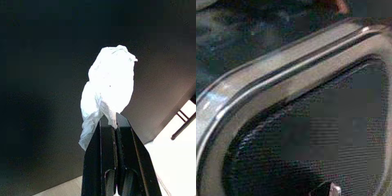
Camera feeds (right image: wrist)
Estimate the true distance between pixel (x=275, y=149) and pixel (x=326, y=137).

18 mm

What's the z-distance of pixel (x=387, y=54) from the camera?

109 mm

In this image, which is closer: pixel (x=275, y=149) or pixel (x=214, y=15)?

pixel (x=275, y=149)

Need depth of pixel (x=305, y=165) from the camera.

100 mm

